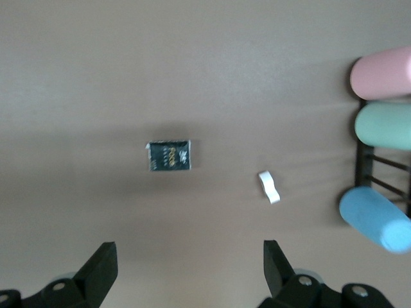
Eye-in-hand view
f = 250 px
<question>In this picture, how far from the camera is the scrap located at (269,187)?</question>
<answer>Approximately 17.9 inches.</answer>
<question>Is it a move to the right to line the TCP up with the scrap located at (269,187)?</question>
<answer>Yes.</answer>
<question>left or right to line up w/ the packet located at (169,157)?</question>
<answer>Left.</answer>
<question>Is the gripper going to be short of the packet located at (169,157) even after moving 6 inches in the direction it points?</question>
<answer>Yes.</answer>
